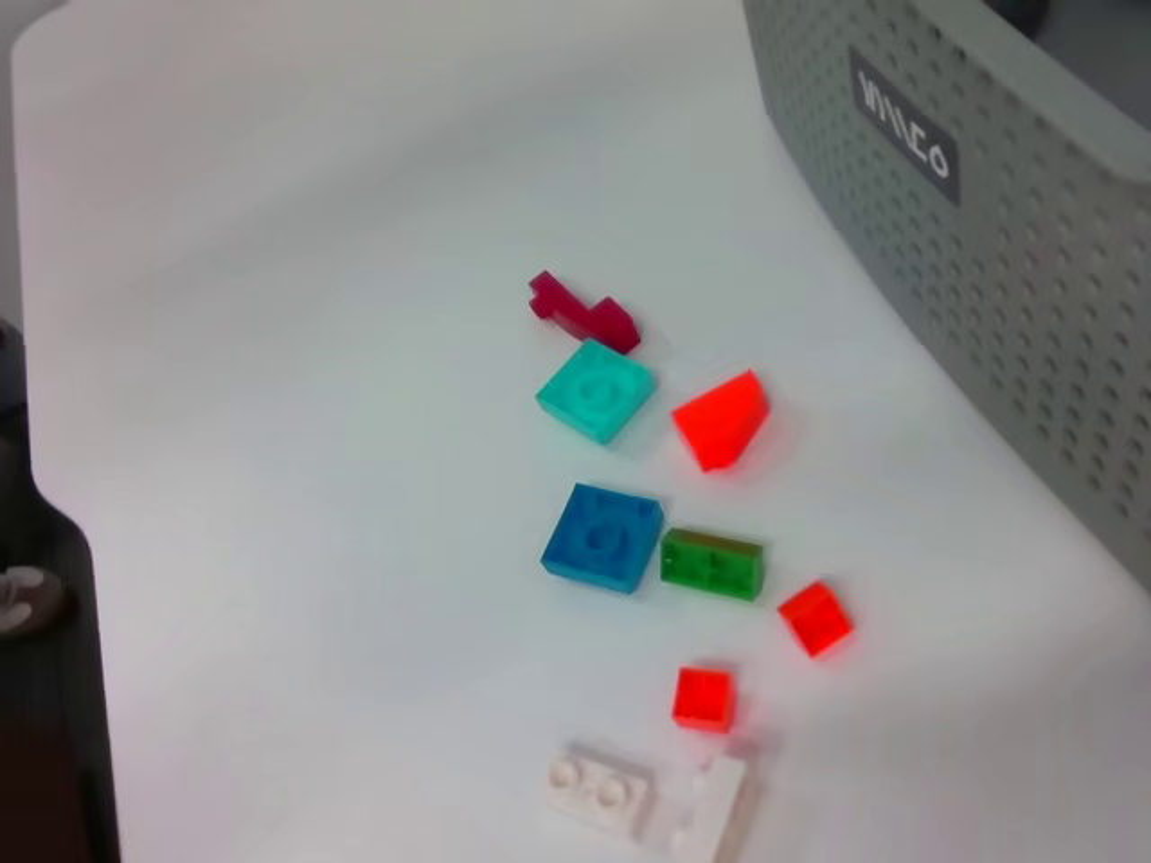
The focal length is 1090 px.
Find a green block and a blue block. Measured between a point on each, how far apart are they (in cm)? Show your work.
Green block: at (702, 561), depth ≈ 34.6 cm
Blue block: at (605, 534), depth ≈ 36.0 cm
Difference in the image plane ≈ 3.1 cm
Depth difference = 36.0 - 34.6 = 1.4 cm
Total distance = sqrt(difference in the image plane^2 + depth difference^2) = sqrt(3.1^2 + 1.4^2) = 3.4 cm
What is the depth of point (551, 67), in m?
0.527
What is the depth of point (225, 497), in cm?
43.3
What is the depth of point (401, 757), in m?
0.348
